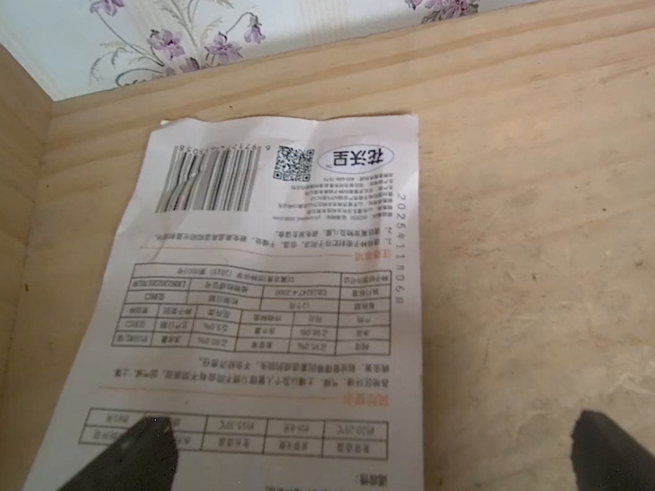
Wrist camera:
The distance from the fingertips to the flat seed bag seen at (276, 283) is 2.5 inches.
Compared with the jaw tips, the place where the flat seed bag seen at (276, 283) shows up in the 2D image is higher.
